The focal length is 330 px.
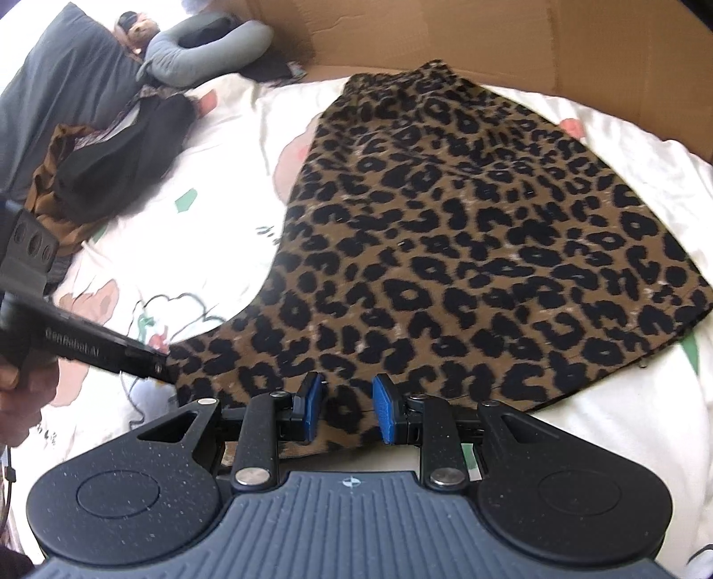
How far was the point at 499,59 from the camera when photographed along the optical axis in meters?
0.343

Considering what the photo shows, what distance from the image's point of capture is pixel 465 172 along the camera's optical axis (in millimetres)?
255

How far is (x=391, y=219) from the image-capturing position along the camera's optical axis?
248mm

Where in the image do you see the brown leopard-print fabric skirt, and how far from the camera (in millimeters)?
[468,232], 227 millimeters

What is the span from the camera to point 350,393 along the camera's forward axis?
7.40 inches

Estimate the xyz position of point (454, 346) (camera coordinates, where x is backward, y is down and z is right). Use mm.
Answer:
(-188, 26, 59)

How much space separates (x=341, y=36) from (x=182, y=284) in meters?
0.564

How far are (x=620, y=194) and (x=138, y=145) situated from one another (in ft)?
2.076

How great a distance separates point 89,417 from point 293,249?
302 mm

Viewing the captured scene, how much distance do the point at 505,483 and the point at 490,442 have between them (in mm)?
19

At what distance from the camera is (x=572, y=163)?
22.9 cm

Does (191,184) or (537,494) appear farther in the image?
(191,184)

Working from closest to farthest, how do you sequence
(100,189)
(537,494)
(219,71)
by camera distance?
(537,494) → (100,189) → (219,71)

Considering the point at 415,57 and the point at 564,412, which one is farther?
the point at 415,57

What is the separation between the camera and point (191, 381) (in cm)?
20.4

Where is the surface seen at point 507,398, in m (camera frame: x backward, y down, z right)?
(-0.167, 0.054, 0.086)

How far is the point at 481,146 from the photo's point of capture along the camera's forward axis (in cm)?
26.7

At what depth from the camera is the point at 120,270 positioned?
0.365 metres
